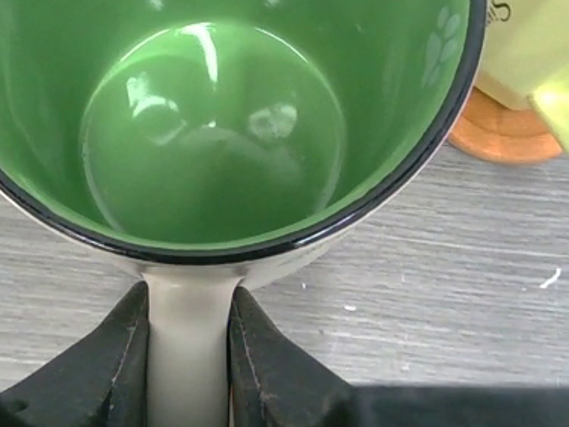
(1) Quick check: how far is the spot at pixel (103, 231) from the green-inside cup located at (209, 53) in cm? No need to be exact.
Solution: 9 cm
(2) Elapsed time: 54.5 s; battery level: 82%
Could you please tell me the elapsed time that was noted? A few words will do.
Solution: 54.5 s
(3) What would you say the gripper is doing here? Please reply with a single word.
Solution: Grasping
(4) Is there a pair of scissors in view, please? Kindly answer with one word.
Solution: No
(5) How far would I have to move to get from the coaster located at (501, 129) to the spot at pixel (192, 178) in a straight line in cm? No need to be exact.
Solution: 16 cm
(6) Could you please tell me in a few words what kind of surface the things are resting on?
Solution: Grey wood-grain surface
